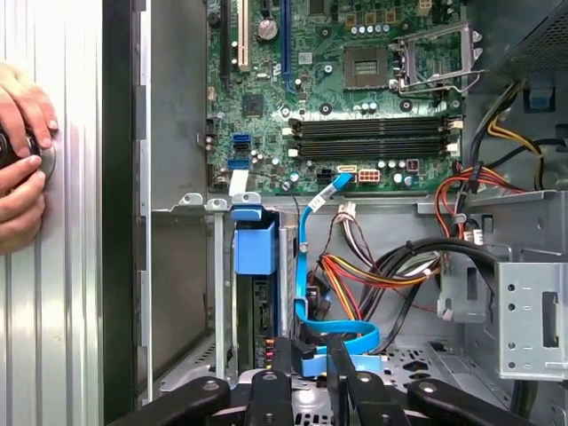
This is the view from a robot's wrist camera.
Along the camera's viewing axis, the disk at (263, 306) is 8 inches out.
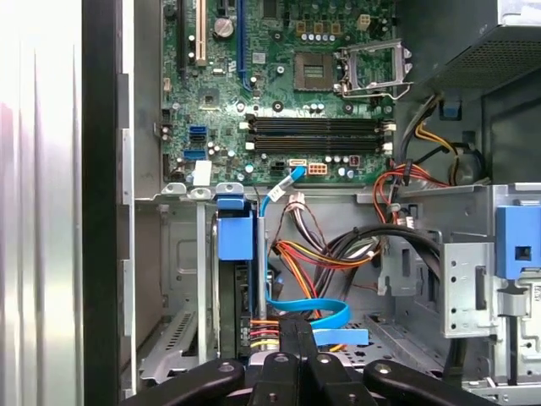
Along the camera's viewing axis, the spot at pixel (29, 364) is 14 inches out.
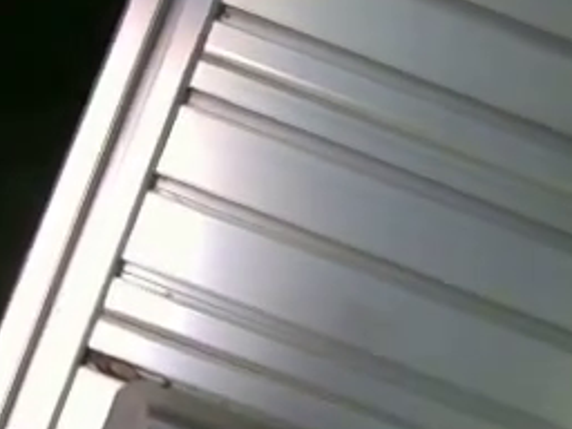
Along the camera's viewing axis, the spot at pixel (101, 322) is 14 inches out.
